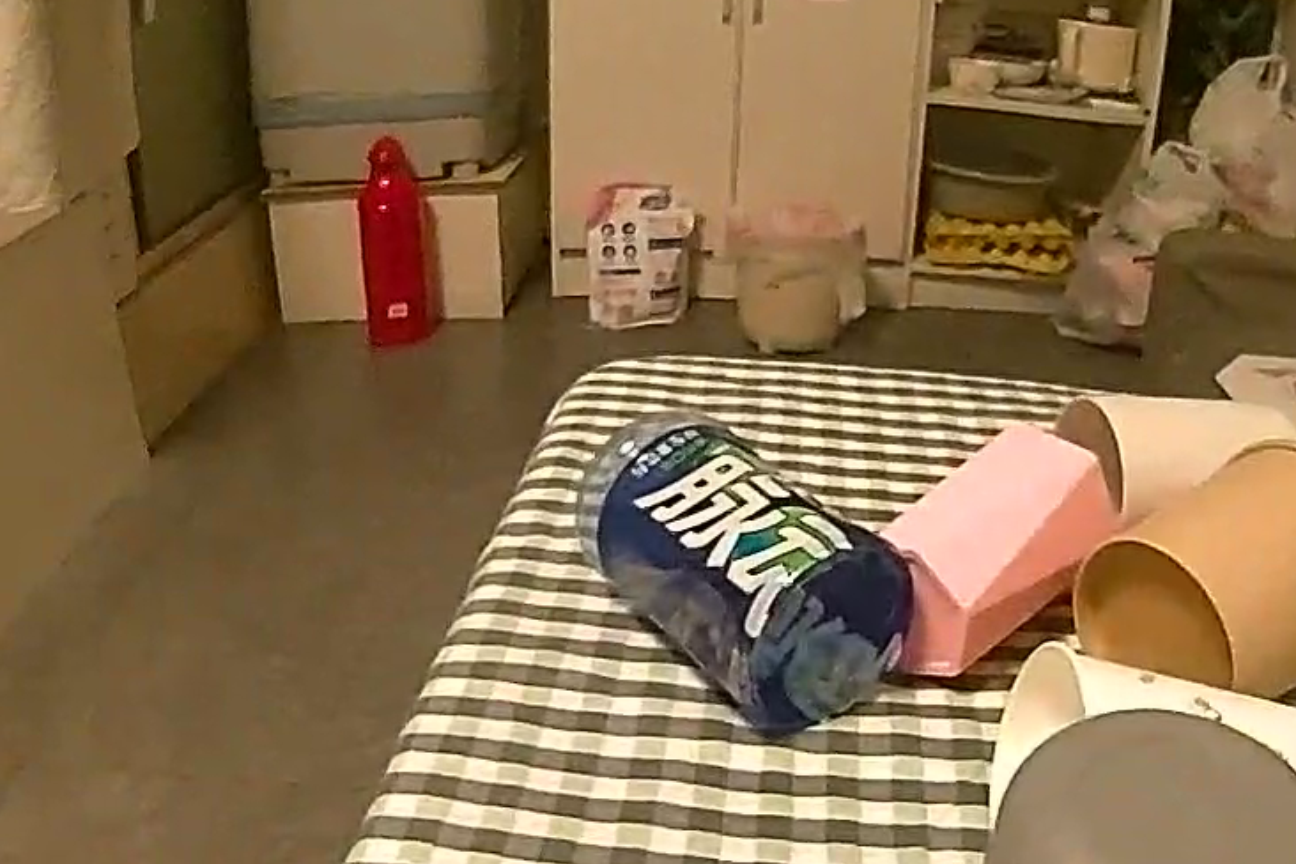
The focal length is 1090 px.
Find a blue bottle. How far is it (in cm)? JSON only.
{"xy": [783, 601], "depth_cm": 31.2}
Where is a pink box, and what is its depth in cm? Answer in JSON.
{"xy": [1020, 514], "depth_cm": 37.2}
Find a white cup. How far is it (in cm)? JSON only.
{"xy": [1079, 682], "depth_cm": 28.2}
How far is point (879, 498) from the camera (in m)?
0.484
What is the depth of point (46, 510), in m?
1.252
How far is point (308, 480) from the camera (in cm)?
150.8
